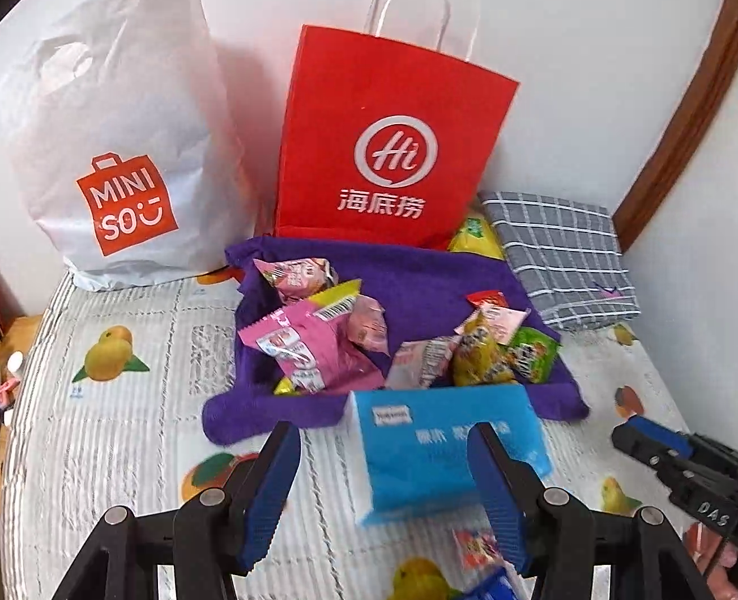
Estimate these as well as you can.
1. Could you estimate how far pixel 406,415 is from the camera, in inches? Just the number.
9
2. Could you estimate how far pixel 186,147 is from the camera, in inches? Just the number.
10
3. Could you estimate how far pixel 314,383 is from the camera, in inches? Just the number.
10
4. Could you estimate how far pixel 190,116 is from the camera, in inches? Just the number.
9
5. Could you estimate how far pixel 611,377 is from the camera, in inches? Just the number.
16
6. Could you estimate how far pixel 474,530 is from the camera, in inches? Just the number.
9
